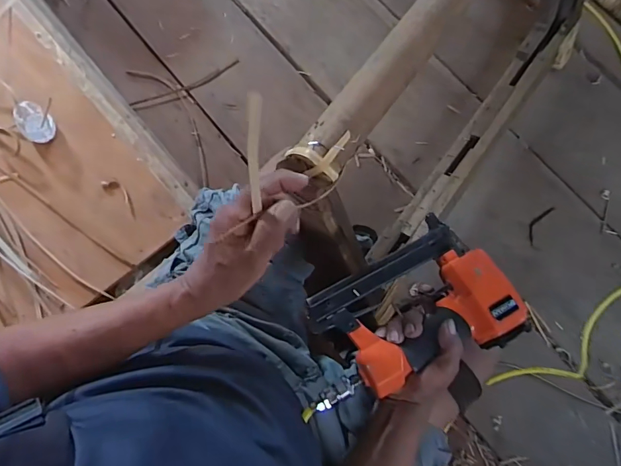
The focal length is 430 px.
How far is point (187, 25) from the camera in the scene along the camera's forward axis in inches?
45.89

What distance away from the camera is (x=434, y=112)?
112.6cm

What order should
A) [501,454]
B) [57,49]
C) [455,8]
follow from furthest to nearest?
[501,454]
[57,49]
[455,8]

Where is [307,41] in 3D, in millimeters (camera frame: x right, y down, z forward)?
(-8, -507, 1148)

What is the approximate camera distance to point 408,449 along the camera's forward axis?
0.481 metres

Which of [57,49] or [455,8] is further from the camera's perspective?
[57,49]

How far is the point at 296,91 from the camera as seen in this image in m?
1.098

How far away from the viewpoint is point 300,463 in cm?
37.7

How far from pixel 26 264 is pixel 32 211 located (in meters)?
0.087

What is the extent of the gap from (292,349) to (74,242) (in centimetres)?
40.5

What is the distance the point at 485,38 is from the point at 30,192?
1.116m

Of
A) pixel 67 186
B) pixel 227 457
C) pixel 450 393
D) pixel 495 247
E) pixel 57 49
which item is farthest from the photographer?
pixel 495 247

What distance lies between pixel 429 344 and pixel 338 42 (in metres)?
0.897

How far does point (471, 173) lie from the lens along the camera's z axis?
936mm

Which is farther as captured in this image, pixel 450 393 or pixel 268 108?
pixel 268 108

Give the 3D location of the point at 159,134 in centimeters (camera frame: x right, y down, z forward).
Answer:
(-38.0, -24.8, 109.3)

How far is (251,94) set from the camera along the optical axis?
110.6cm

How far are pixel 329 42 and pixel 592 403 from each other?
42.67 inches

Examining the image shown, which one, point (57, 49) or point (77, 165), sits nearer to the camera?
point (77, 165)

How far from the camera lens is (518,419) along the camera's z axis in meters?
0.980

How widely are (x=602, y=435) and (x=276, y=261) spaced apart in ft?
3.022

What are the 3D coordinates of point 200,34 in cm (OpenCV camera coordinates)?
(-29.4, -52.8, 115.4)

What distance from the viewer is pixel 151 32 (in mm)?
1163
